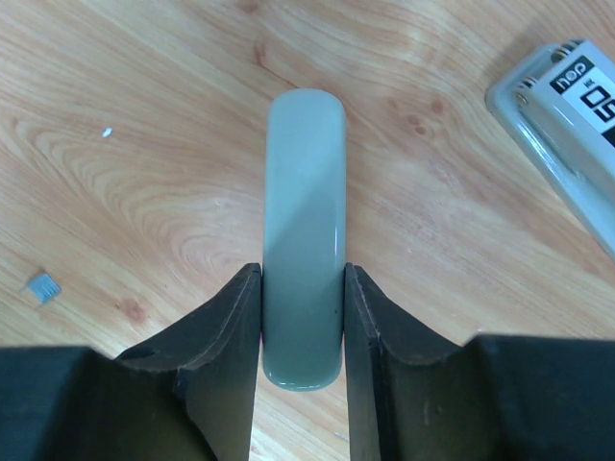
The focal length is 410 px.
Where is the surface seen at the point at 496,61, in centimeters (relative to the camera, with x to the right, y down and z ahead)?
(7.6, -6.8, 16.7)

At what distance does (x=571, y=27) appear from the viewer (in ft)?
0.53

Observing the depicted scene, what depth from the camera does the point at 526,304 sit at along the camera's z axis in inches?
7.56

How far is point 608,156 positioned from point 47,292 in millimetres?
255

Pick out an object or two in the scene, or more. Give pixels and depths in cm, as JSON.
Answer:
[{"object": "wooden table", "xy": [89, 77], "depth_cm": 18.4}, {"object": "pale grey-green bar", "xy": [305, 173], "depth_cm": 13.8}]

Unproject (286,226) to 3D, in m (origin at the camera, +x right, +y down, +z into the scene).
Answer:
(-0.007, -0.001, 0.136)

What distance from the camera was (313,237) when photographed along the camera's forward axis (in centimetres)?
13.6

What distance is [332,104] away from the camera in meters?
0.14

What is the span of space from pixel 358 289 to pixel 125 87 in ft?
0.47

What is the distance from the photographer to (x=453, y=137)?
0.18 metres

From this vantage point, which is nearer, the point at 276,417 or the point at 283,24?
the point at 283,24

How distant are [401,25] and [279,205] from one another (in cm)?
9.4

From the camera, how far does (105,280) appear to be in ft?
0.69

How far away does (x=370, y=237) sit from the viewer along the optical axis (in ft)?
0.63

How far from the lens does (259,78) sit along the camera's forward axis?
0.18 meters

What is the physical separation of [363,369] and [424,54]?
0.444ft

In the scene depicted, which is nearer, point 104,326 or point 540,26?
point 540,26

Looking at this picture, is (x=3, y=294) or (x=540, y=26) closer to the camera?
(x=540, y=26)
